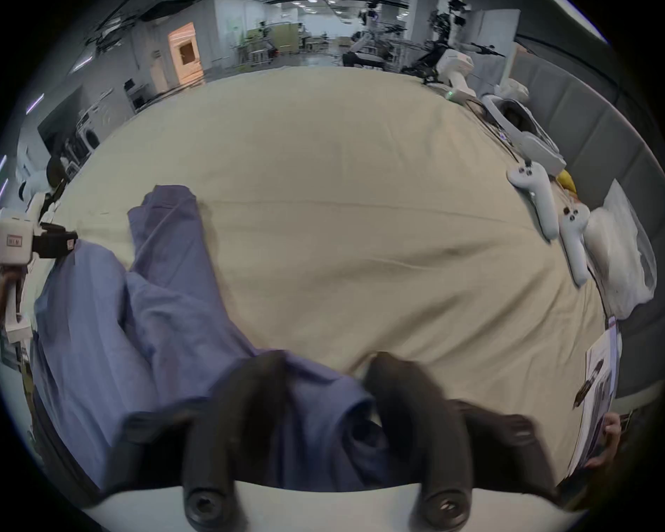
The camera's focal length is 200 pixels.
Between point x=382, y=196 and point x=231, y=247, the greater distance from the camera belongs to point x=382, y=196.
Point x=269, y=138 has a depth from the camera of 18cm.
Point x=307, y=148 has a depth from the camera of 17cm.
Measured from the camera, point x=469, y=195 is 16cm away.
The distance separating point x=295, y=359 and point x=382, y=196 is roughly 13cm.
The picture puts point x=295, y=359 at a depth of 9cm.
